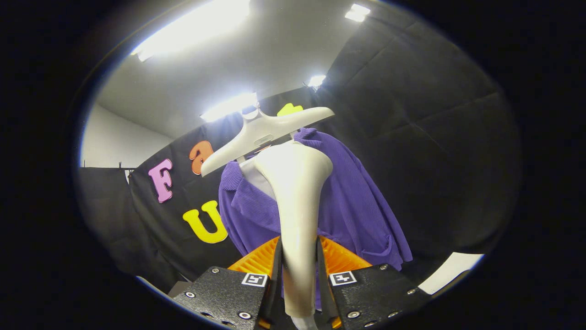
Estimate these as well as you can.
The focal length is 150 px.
So how far away from us is the white garment steamer at 295,197 in this picture?
Maybe 13.0 centimeters.
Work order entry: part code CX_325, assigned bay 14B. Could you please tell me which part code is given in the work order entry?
Part code CX_325
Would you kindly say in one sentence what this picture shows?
The picture shows a gripper holding a white, long-handled object in front of a purple garment on a white hanger, with a black fabric backdrop behind.
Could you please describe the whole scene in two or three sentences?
A gripper holds a white object with a long handle and a wider head in front of a purple garment on a white hanger. Behind them is black fabric decorated with colourful letters, including a pink F and a yellow U. Bright lights shine from the ceiling above.
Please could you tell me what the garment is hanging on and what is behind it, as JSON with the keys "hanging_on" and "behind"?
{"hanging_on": "white hanger", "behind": "black fabric backdrop"}
What's the depth of the purple ribbed shirt at 352,206 in this frame?
About 28.2 centimeters.
